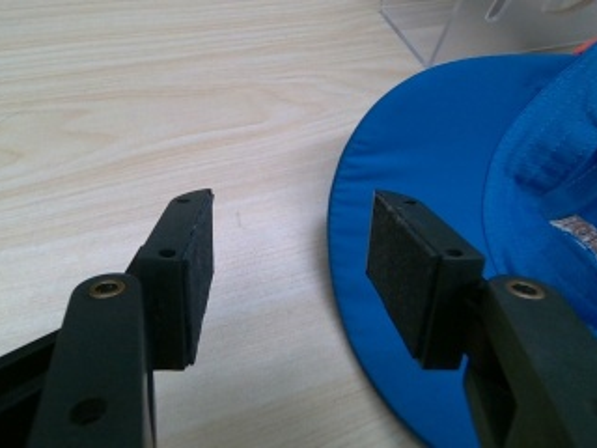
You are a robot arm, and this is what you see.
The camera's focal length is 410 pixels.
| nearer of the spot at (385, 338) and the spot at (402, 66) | The spot at (385, 338). |
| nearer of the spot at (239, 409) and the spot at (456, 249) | The spot at (456, 249). |
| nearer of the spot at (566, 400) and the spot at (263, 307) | The spot at (566, 400). |
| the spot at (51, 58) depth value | 20.4 cm. |
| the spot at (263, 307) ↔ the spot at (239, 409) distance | 3.6 cm. |
